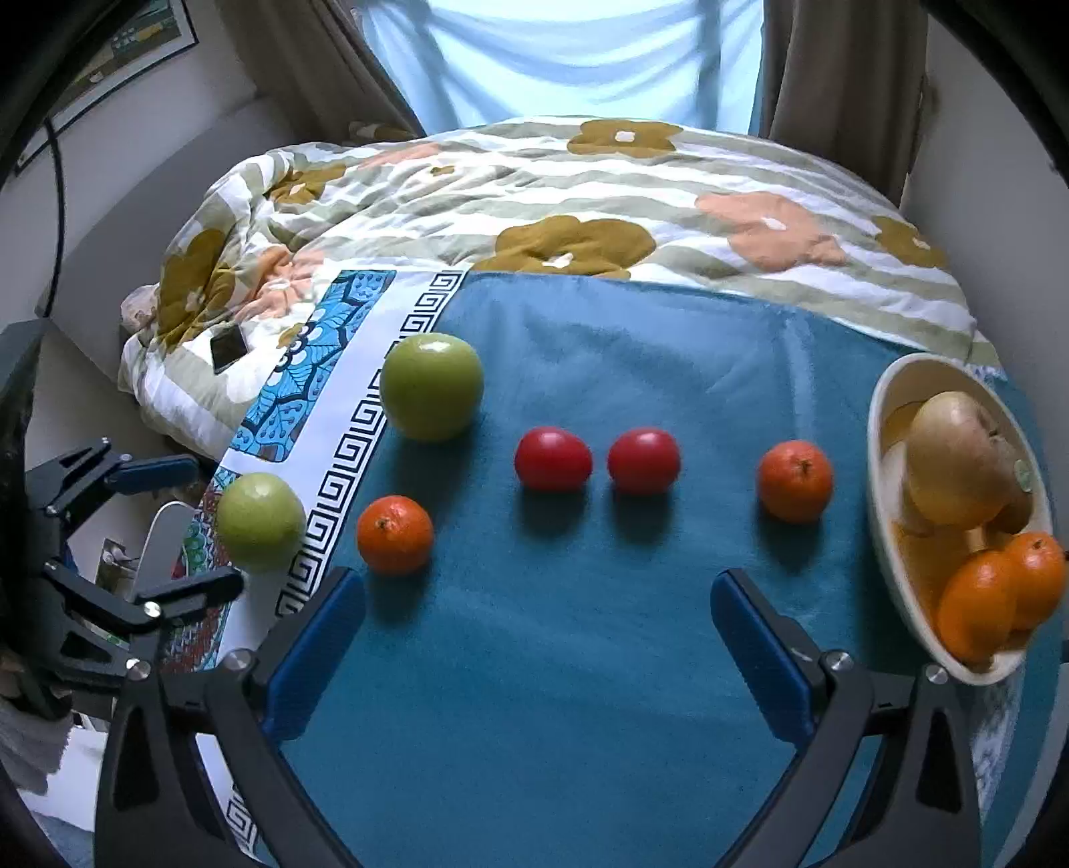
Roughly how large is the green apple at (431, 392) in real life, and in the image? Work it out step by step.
Actual size ≈ 5.3 cm
Opposite edges: (431, 332), (431, 441)
Size in the image = 441 - 332 = 109 px
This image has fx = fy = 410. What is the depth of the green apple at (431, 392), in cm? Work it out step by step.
Depth = focal length × actual size / size in the image = 410 × 5.3 / 109 = 19.9 cm
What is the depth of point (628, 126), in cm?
77.8
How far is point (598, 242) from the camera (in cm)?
56.8
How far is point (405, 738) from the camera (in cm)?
14.7
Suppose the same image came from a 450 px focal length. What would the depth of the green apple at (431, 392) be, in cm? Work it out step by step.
Depth = focal length × actual size / size in the image = 450 × 5.3 / 109 = 21.9 cm
